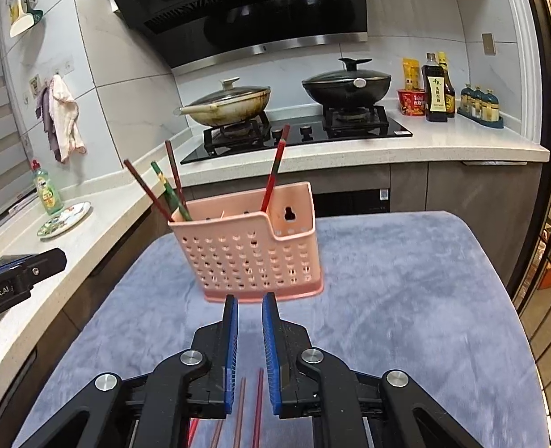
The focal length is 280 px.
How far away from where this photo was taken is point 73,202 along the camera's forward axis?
2.744 ft

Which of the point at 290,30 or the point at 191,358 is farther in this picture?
the point at 290,30

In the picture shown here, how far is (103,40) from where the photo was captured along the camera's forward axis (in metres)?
0.657

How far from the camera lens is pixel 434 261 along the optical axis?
0.381m

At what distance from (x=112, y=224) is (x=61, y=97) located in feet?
1.698

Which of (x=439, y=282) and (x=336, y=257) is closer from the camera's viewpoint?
(x=439, y=282)

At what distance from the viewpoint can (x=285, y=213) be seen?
1.248 ft

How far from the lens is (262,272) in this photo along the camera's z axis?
0.362m

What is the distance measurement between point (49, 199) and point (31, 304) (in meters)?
0.612

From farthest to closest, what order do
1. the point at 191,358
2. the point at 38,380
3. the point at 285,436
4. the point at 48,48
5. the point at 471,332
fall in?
the point at 48,48 → the point at 38,380 → the point at 471,332 → the point at 285,436 → the point at 191,358

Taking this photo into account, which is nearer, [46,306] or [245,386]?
[245,386]

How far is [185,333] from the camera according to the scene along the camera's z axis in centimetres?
35.8

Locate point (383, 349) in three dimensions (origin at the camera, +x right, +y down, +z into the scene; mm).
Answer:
(128, 142, 281)

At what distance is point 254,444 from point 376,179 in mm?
696

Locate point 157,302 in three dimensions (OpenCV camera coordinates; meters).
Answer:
(-0.198, 0.133, 0.423)

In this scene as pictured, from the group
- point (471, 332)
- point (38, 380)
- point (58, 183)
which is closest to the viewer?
point (471, 332)

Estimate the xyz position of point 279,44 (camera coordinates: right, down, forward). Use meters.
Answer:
(0.037, -0.754, 0.991)

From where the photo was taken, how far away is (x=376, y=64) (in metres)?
1.036

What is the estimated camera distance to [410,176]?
715mm

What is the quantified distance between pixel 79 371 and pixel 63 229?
463 mm

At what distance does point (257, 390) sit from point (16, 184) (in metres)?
1.192

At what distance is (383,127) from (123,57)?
95.5 centimetres

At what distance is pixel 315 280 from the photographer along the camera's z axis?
373 millimetres
